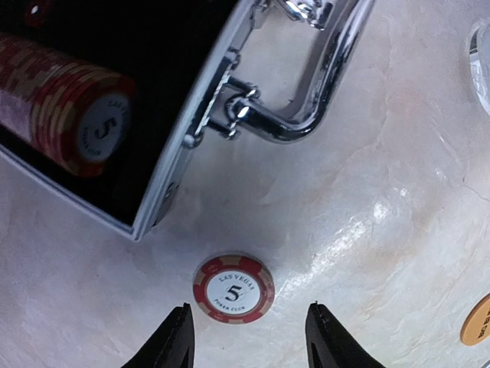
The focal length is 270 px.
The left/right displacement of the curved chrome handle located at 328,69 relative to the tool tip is 1.2 inches to the right.
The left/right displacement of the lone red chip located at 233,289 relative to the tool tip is 0.3 inches to the left.
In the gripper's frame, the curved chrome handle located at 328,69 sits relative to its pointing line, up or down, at 3.4 inches up.
